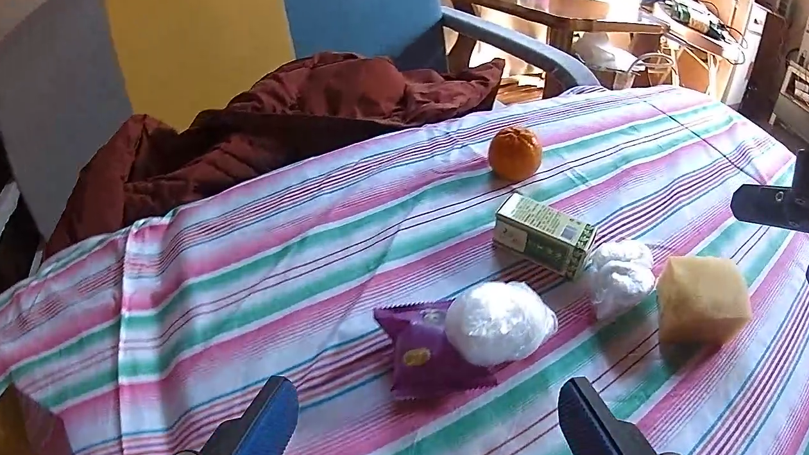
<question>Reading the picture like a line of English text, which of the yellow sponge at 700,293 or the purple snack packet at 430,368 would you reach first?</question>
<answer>The purple snack packet</answer>
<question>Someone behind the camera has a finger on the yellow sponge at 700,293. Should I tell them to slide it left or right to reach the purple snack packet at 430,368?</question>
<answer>Left</answer>
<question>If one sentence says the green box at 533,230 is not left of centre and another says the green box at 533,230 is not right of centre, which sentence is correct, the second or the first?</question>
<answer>The first</answer>
